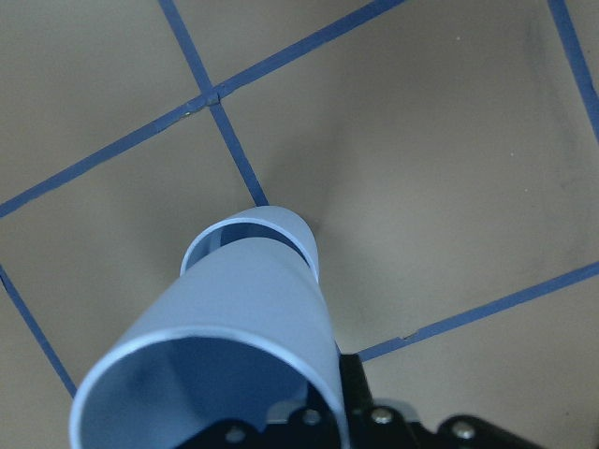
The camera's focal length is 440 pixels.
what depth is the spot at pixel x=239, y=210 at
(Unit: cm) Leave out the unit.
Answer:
34.4
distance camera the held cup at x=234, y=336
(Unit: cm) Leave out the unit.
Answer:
11.9
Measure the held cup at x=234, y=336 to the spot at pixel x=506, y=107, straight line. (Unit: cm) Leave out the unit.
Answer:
27.1
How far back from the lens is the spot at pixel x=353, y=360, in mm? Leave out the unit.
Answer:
150
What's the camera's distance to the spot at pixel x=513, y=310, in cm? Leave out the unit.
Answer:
33.5
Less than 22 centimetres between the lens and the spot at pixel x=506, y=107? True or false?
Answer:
false
